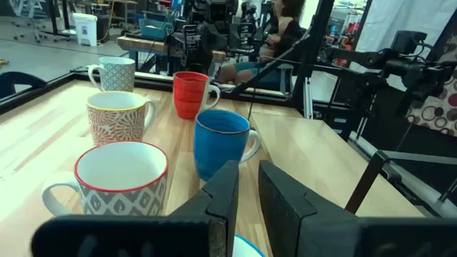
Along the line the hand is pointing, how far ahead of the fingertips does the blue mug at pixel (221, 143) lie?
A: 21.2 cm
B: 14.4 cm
A: 21.2 cm
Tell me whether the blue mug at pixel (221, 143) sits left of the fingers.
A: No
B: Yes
B: Yes
